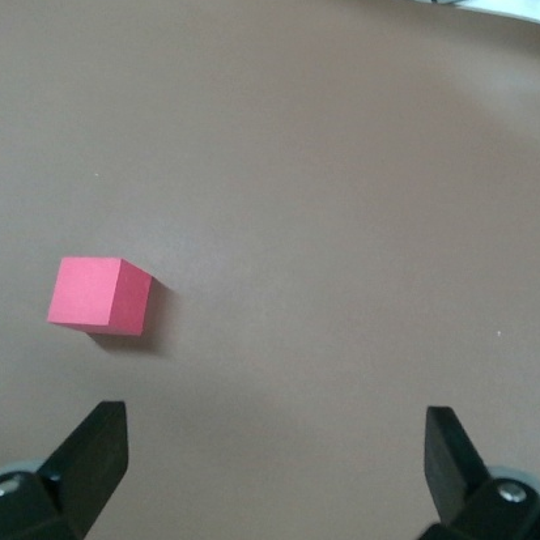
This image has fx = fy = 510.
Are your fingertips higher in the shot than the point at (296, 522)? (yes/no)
Yes
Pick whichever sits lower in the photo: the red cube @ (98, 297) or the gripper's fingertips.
The gripper's fingertips
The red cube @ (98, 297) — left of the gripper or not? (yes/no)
Yes
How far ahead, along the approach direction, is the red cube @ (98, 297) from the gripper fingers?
26.5cm
